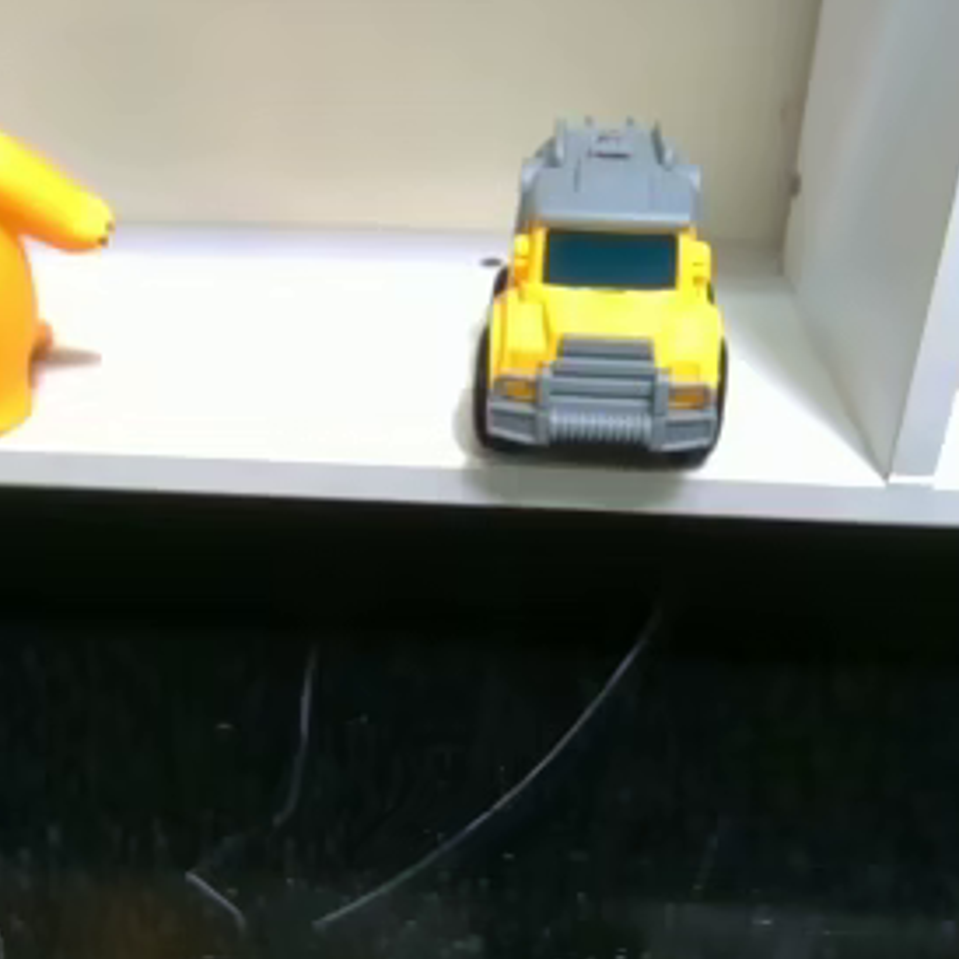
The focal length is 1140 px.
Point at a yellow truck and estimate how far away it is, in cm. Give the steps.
Position in the image: (596, 292)
Edges: (495, 282), (715, 299)
Apparent size = √((715 − 495)² + (299 − 282)²) = 221 px
Physical size ≈ 5.5 cm
Distance from the camera = focal length × physical size / apparent size = 1140 × 5.5 / 221 = 28.4 cm
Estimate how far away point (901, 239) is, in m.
0.29
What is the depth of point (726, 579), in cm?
42.2
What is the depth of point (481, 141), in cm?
43.0
